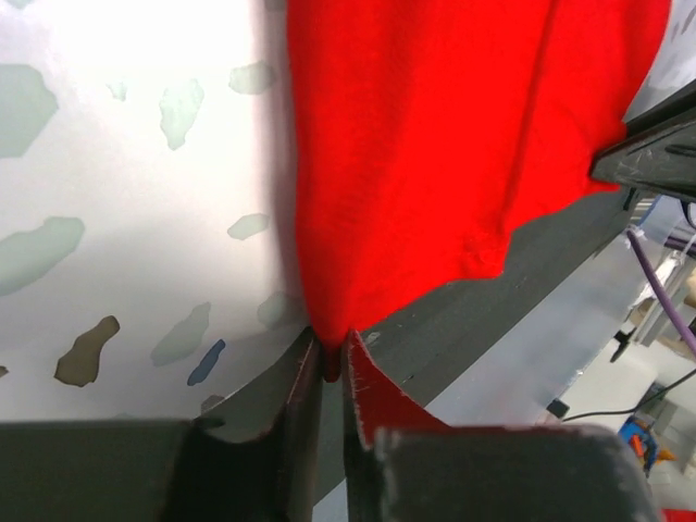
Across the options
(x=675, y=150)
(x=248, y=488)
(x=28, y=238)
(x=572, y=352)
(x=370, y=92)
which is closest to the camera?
(x=248, y=488)

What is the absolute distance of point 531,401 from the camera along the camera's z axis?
0.531 meters

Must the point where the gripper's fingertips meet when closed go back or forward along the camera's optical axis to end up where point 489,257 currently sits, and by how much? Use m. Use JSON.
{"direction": "forward", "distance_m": 0.031}

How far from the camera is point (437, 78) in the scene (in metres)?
0.119

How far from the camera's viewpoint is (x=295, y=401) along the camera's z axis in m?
0.083

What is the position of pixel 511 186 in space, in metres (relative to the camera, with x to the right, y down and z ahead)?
(0.065, -0.032, 0.175)

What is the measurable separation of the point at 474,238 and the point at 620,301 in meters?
0.602

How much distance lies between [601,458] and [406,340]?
6.43 inches

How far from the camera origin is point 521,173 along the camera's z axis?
17.4 centimetres

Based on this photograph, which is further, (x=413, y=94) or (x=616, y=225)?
(x=616, y=225)

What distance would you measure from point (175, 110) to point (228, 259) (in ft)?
0.129

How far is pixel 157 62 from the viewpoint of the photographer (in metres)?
0.076

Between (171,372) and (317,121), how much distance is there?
0.251 feet

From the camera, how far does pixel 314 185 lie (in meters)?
0.108

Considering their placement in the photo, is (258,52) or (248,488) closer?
(248,488)

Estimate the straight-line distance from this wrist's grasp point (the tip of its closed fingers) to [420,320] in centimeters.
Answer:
6.0

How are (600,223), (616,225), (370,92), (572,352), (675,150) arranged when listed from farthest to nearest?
(572,352)
(616,225)
(600,223)
(675,150)
(370,92)

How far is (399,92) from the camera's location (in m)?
0.110

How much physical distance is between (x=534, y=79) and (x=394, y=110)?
7.5cm

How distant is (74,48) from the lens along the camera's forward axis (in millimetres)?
67

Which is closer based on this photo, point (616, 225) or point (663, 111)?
point (663, 111)

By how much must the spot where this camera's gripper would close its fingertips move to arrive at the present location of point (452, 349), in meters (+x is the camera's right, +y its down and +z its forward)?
(0.064, 0.024, 0.092)

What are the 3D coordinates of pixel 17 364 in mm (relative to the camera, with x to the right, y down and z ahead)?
(-69, 20, 85)

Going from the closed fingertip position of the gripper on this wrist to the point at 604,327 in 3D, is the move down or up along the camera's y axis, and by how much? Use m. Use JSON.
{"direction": "down", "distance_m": 0.076}

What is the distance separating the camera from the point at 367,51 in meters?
0.099

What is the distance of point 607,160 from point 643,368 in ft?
8.063

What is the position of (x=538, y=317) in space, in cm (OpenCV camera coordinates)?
(14.8, 4.2, 33.9)
